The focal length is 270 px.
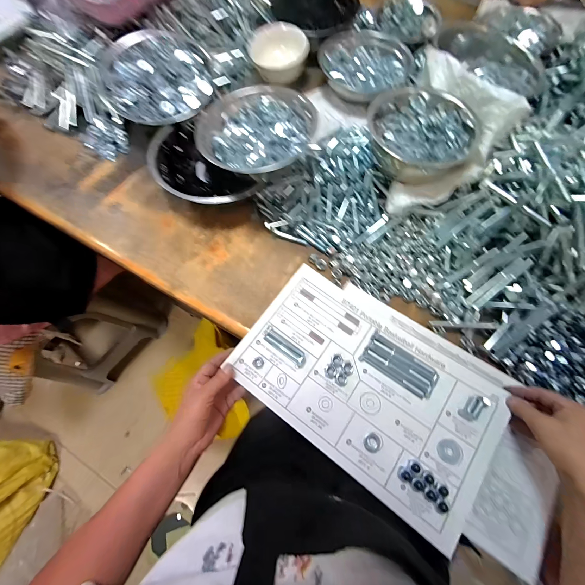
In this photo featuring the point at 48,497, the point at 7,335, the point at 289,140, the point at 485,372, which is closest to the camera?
the point at 485,372

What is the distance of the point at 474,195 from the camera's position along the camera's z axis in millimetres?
421

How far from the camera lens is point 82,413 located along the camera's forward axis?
3.673ft

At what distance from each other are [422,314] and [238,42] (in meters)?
0.895

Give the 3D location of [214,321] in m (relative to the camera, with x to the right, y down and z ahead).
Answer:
(-0.135, 0.050, 0.460)

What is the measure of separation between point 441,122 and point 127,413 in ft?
4.761

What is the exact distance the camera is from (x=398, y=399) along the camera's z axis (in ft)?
1.322

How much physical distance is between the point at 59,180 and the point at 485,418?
93.7cm

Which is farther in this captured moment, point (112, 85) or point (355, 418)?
point (112, 85)

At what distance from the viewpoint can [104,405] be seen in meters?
1.147

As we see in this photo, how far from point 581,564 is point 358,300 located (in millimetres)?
381

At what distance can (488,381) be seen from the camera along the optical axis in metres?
0.407

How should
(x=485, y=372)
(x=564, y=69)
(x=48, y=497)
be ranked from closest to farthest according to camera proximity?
(x=485, y=372) → (x=564, y=69) → (x=48, y=497)

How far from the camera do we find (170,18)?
2.165ft

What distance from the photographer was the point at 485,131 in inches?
15.82

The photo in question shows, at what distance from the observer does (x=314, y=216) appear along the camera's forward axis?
51.7 cm

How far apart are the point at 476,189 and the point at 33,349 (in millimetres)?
1138

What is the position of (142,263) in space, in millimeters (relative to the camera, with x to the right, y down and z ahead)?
(-287, -56, 509)

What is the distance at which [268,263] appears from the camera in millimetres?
513

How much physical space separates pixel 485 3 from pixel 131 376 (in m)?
1.833

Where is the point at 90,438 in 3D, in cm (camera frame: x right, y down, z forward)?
(-84.2, 60.7, 110.9)

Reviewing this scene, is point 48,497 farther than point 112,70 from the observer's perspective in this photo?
Yes
